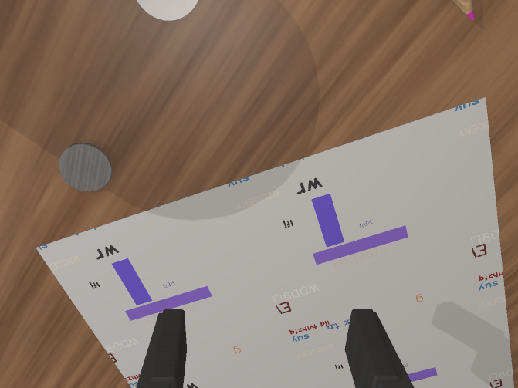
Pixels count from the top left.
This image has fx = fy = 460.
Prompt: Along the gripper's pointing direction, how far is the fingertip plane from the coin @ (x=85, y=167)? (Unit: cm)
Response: 9.3 cm

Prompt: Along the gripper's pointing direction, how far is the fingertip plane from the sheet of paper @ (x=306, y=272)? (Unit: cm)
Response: 9.4 cm

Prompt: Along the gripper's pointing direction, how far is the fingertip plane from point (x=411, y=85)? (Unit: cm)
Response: 9.7 cm

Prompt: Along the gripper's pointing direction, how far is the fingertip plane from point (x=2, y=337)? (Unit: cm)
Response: 9.2 cm

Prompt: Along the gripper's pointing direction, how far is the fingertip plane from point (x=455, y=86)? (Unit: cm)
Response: 9.8 cm

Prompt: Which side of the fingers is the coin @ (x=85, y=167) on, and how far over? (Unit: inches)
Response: Left by 2.8 in

